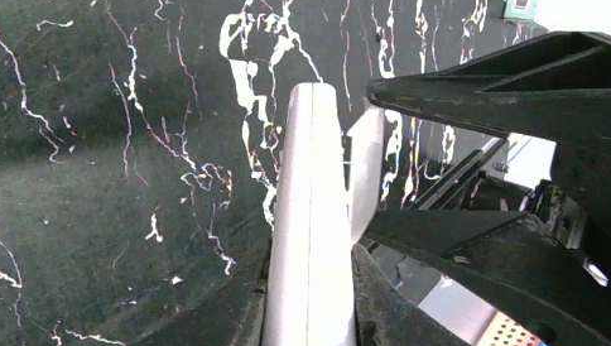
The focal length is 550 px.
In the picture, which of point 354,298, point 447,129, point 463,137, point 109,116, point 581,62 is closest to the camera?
point 354,298

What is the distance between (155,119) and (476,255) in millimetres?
143

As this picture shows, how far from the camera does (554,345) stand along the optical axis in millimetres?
174

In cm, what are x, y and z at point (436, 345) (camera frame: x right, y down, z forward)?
(1.9, 2.5, 7.8)

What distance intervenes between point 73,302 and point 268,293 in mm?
159

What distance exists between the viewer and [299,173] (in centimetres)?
13.4

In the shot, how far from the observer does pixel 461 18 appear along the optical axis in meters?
0.461

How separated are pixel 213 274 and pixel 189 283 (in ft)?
0.055

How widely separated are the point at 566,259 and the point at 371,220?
73 millimetres

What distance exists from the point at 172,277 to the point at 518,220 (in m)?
0.166

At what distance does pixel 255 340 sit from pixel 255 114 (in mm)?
205

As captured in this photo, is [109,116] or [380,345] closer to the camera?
[380,345]

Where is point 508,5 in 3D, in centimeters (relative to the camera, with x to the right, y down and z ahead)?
(19.9, -16.4, 53.2)

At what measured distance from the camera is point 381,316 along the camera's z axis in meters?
0.091

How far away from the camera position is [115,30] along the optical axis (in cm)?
21.1

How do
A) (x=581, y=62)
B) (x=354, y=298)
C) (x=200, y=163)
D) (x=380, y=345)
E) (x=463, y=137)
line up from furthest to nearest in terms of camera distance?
(x=463, y=137)
(x=200, y=163)
(x=581, y=62)
(x=354, y=298)
(x=380, y=345)

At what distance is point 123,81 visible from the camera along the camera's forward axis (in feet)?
0.723

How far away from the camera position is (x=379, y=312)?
9.3cm

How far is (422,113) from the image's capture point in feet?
0.587

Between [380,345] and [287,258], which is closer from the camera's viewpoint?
[380,345]

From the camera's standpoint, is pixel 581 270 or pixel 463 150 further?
pixel 463 150

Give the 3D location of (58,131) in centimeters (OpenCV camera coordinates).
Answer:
(-9.1, -1.5, 20.4)

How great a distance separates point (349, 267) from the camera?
4.21 inches
